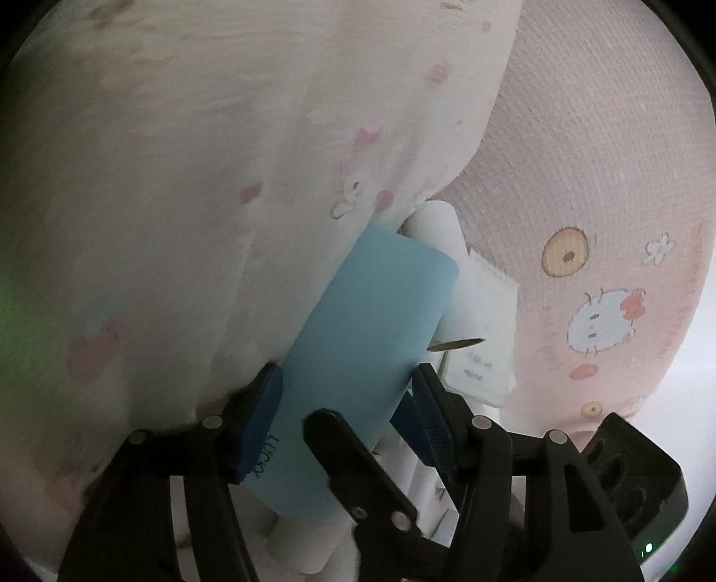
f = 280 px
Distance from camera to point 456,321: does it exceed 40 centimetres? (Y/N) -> N.
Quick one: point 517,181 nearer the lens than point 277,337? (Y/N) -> N.
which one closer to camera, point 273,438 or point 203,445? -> The closer one is point 203,445.
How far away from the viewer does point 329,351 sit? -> Around 12.0 centimetres.
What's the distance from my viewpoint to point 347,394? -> 11.7 centimetres from the camera.
